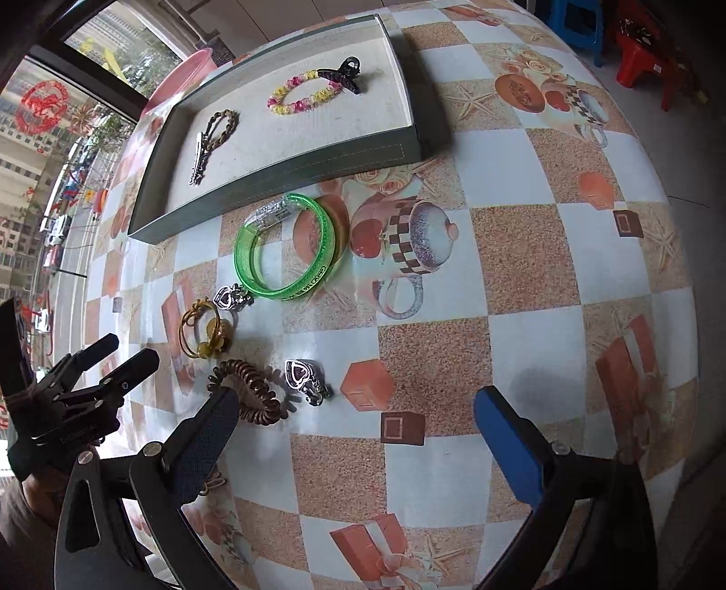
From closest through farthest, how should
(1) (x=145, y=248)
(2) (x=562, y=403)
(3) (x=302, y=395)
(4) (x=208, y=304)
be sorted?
(2) (x=562, y=403) → (3) (x=302, y=395) → (4) (x=208, y=304) → (1) (x=145, y=248)

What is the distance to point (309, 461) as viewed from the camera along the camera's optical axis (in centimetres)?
16.1

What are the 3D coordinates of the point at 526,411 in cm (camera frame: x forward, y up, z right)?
(12.8, -5.7, 9.6)

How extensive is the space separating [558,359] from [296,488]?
18.6cm

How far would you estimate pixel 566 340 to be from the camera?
0.125 metres

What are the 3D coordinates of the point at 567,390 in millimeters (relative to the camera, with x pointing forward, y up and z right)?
(121, -46, 121)

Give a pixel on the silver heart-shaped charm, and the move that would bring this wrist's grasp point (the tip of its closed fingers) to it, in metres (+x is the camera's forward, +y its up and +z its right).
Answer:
(303, 378), offset (0.036, -0.005, -0.033)

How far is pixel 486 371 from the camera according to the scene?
13.8 cm

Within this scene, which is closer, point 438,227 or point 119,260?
point 438,227

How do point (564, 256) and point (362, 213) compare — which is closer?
point (564, 256)

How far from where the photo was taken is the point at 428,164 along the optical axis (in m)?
0.163

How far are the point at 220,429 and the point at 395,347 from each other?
4.01 inches

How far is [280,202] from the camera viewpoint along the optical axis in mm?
176

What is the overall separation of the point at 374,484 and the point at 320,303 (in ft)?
0.389

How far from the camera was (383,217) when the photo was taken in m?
0.168

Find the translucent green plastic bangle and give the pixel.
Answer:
(291, 248)

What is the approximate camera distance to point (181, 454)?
62 mm

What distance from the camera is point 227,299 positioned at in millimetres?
192
